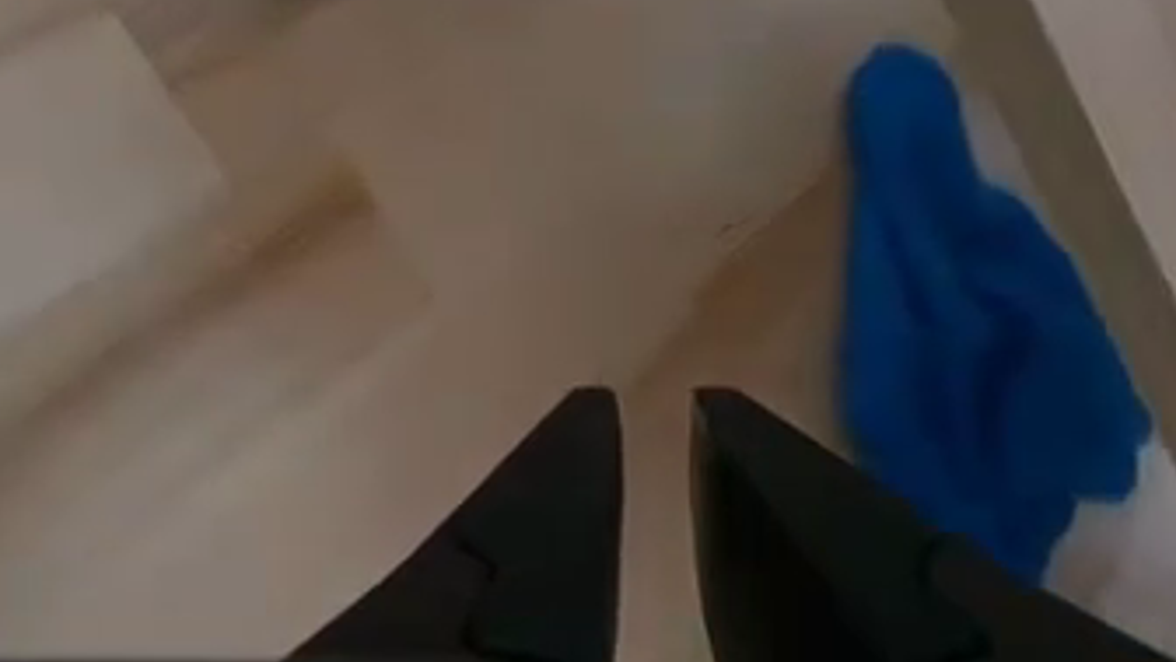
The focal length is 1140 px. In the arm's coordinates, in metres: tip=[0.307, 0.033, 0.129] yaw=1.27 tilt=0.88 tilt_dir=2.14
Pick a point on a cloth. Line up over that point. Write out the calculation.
Cloth: at (992, 411)
Where the gripper would land: (171, 515)
Gap right in the picture ≈ 0.233 m
Gap up in the picture ≈ 0.036 m
Picture right, in the arm's axes = (cos(yaw), sin(yaw)) = (cos(1.27), sin(1.27)) = (0.296, 0.955)
Picture up, in the arm's axes = (-sin(yaw), cos(yaw)) = (-0.955, 0.296)
Move = gap right × picture right + gap up × picture up = 0.233 × (0.296, 0.955) + 0.036 × (-0.955, 0.296) = (0.035, 0.233) m
Target = tip + move = (0.307, 0.033) + (0.035, 0.233) = (0.342, 0.266) m
Length of the move = √(0.035² + 0.233²) = 0.236 m
Lined up already (within 0.02 m)? 0.236 ≥ 0.02, so no
